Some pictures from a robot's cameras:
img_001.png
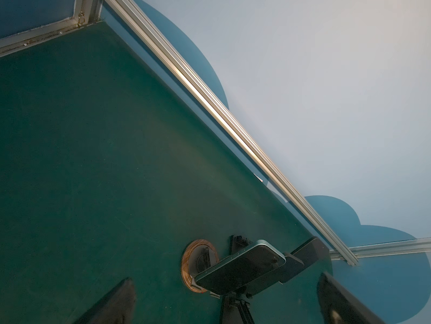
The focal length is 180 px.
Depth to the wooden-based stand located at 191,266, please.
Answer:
That's 32.9 centimeters.
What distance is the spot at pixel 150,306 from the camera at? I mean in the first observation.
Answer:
Somewhere near 27.5 centimeters.
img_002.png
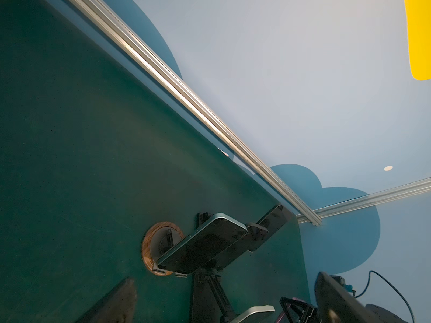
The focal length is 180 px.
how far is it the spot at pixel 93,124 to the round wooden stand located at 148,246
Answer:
Estimated: 23.1 centimeters.
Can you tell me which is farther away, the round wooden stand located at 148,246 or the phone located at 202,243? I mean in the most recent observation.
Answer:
The round wooden stand is further.
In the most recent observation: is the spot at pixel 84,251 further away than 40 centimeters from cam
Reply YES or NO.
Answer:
NO
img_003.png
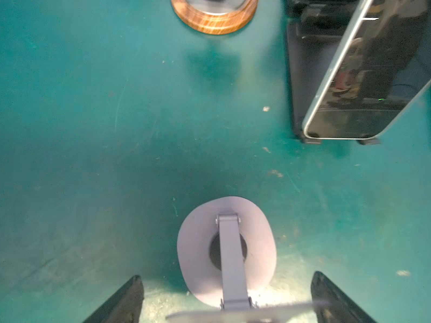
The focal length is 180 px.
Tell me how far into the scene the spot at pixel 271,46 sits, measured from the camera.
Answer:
19.5 centimeters, roughly.
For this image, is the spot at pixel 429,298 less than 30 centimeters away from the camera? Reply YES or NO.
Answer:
YES
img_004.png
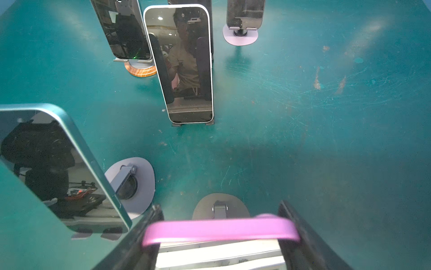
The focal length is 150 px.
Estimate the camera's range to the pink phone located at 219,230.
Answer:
6.5 centimeters, roughly.
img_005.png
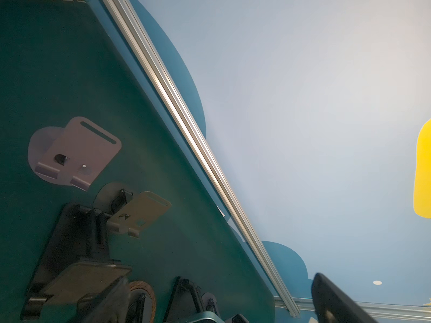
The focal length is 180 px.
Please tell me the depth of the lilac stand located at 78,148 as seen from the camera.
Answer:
The lilac stand located at 78,148 sits about 22.6 centimeters away.
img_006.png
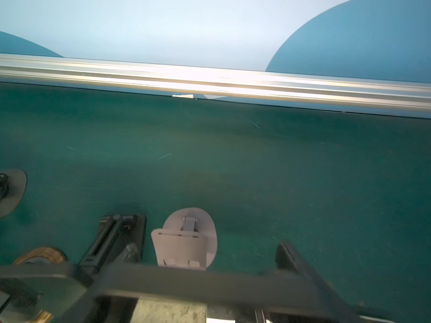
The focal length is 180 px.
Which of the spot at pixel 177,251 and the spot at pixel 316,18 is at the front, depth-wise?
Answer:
The spot at pixel 177,251.
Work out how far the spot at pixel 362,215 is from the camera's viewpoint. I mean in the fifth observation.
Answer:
Roughly 45.0 centimeters.
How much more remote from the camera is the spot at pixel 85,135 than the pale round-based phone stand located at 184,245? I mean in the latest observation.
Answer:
The gap is 14.3 centimeters.
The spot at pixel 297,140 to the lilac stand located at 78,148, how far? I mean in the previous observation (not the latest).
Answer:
My estimate is 39.5 centimeters.
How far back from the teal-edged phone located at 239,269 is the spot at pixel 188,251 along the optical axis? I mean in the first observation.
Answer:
About 7.6 centimeters further away.
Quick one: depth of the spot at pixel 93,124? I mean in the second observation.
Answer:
Estimated at 34.8 centimeters.
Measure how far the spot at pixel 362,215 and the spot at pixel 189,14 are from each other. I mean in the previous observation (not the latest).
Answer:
My estimate is 58.3 centimeters.
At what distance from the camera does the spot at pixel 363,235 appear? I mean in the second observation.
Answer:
69.2 centimeters, roughly.
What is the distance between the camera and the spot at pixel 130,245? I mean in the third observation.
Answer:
Estimated at 14.8 centimeters.
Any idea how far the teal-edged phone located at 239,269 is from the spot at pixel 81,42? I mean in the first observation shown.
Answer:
Approximately 48.6 centimeters.
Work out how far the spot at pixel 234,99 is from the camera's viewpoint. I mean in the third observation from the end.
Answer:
Approximately 28.6 centimeters.
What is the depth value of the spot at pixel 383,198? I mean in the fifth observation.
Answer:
41.1 centimeters from the camera.
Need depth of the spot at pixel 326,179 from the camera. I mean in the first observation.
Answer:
Maybe 56.5 centimeters.
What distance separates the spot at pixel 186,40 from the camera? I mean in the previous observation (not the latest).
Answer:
That's 37.8 centimeters.
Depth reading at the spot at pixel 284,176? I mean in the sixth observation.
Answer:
32.3 centimeters, roughly.
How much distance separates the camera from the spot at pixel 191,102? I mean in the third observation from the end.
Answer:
It's about 22.4 centimeters away.
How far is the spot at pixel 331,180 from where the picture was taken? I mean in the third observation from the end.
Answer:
About 22.7 centimeters from the camera.
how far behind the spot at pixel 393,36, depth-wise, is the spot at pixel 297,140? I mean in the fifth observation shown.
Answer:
Roughly 12.1 centimeters farther from the camera.
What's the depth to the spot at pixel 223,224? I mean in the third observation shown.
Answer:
Looks like 14.0 centimeters.
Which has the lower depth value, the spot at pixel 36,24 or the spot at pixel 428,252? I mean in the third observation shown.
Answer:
The spot at pixel 428,252 is closest.
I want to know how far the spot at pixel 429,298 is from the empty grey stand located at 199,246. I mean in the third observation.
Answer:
Roughly 21.3 centimeters in a straight line.
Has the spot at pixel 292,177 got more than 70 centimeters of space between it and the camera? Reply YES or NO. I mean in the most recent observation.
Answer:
NO
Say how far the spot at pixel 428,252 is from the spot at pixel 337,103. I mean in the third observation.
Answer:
16.6 centimeters or so.
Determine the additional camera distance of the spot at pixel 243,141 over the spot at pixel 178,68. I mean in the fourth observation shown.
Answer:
The spot at pixel 243,141 is farther by 6.0 centimeters.
